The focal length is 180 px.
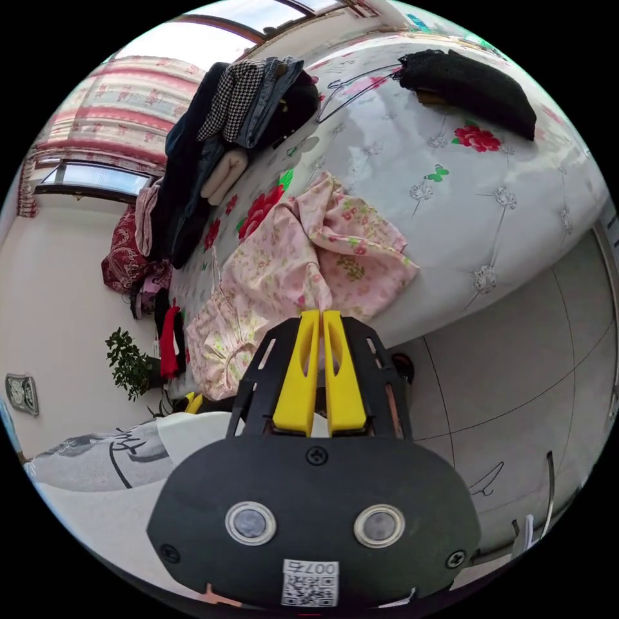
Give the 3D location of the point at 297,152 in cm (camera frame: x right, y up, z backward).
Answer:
(-3.6, 41.3, -34.8)

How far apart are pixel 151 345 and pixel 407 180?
1.802 meters

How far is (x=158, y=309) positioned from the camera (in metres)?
1.000

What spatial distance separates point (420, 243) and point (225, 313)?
45.0 cm

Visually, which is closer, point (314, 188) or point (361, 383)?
point (361, 383)

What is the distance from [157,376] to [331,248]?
3.977 ft

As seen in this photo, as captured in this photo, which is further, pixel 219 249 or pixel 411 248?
pixel 219 249

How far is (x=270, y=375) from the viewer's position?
7.7 centimetres

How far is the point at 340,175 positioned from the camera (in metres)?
0.266

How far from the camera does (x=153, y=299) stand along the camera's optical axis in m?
1.068

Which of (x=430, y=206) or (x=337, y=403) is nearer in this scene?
(x=337, y=403)

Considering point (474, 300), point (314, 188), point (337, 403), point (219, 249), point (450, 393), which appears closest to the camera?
point (337, 403)

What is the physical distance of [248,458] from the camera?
43mm

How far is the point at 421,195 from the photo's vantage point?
18.5 centimetres

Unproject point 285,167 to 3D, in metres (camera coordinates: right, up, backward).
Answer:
(-0.067, 0.375, -0.368)

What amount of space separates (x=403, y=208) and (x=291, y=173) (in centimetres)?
29.5

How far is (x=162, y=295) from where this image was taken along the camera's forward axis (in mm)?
1043

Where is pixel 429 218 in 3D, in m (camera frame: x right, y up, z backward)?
(0.148, 0.122, -0.180)

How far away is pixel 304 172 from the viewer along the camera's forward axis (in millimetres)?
323

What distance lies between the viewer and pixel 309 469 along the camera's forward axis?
0.041 m

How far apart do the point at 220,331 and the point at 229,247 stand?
0.253 m

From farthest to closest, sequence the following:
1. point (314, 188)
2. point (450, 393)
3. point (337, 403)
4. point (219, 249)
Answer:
1. point (450, 393)
2. point (219, 249)
3. point (314, 188)
4. point (337, 403)

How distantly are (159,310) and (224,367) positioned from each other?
1015 mm
